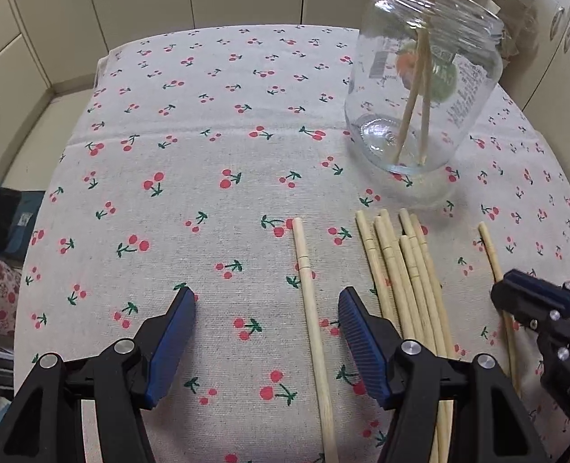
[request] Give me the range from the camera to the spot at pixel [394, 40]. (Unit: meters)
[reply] around 0.106 m
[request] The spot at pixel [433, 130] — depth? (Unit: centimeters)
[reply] around 14.5 cm
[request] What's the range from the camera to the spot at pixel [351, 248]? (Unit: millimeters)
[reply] around 146 mm
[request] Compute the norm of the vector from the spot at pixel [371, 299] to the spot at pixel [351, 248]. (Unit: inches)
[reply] around 1.2 in
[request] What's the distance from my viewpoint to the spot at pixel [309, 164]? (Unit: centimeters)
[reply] around 17.0 cm
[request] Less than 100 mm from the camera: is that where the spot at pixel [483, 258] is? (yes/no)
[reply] no
